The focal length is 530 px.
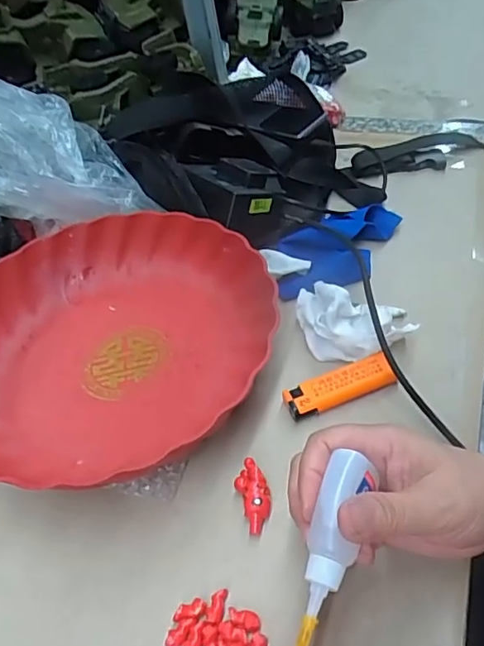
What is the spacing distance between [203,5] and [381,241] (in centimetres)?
42.9

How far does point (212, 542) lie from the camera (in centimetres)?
32.0

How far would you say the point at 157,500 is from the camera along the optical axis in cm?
33.9

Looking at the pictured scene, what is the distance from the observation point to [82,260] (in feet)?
1.588

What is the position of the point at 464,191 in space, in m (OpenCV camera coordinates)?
(0.219, -0.129, 0.512)

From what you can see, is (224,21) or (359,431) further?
(224,21)

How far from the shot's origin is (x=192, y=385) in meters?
0.396

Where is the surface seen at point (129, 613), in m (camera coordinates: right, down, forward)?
(-0.063, 0.162, 0.304)

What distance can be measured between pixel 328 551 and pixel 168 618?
113mm

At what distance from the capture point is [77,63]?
0.695 metres

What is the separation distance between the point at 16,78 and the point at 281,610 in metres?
0.674

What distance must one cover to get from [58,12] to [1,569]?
2.215 feet

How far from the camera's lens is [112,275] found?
481 millimetres

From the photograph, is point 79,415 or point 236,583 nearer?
point 236,583

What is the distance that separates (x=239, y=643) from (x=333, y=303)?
0.221 metres

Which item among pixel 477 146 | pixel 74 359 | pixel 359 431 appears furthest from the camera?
pixel 477 146

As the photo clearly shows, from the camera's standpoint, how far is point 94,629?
0.989 ft

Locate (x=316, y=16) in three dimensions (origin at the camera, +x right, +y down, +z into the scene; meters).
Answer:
(0.120, -0.492, 0.849)

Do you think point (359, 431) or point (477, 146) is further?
point (477, 146)

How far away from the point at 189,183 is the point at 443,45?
2.337 feet

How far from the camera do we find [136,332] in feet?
1.434

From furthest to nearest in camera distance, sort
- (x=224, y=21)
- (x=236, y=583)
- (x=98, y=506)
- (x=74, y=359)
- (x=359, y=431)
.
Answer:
(x=224, y=21) → (x=74, y=359) → (x=98, y=506) → (x=236, y=583) → (x=359, y=431)

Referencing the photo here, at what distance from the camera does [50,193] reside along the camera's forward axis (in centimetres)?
45.1
